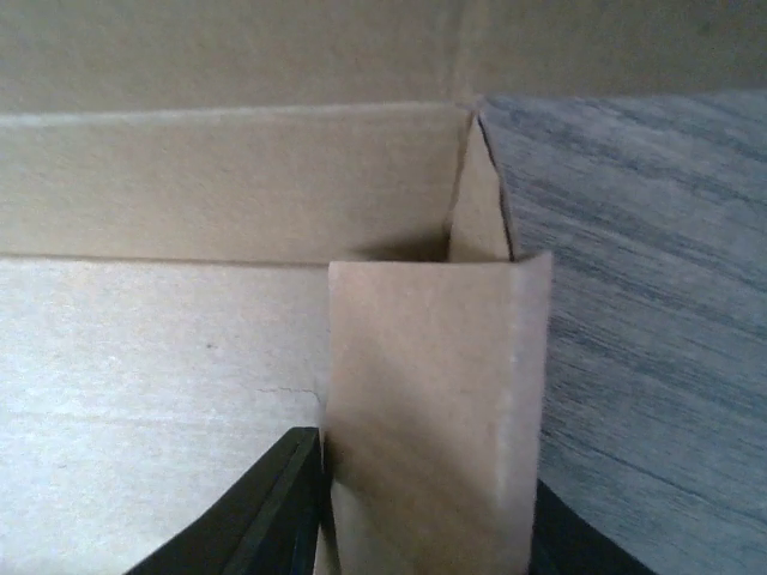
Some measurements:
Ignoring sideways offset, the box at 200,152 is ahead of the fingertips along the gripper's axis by 0.036 m.
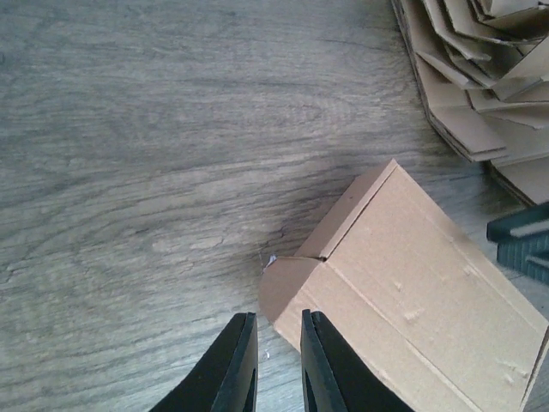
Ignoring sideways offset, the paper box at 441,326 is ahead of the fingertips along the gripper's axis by 0.095 m.
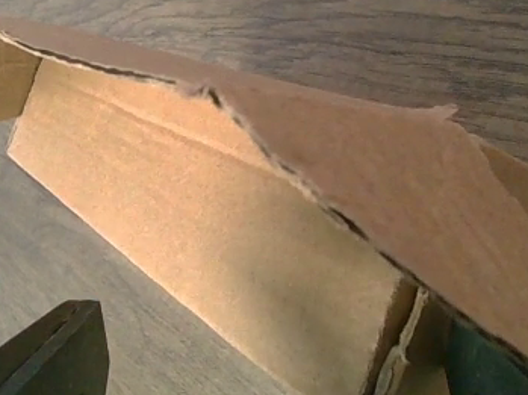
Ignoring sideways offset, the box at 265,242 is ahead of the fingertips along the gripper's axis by 0.019 m.
